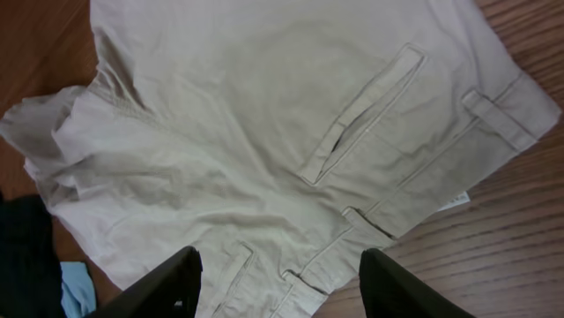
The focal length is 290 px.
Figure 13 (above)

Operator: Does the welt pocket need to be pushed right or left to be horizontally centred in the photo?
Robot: left
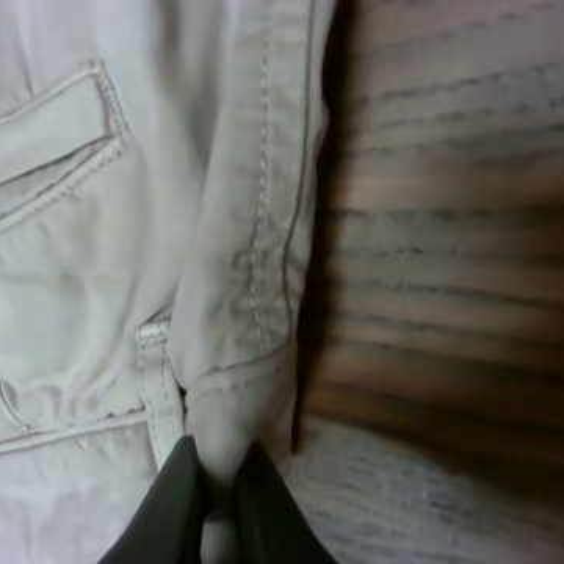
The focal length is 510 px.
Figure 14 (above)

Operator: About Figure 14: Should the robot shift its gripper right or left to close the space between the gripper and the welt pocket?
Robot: left
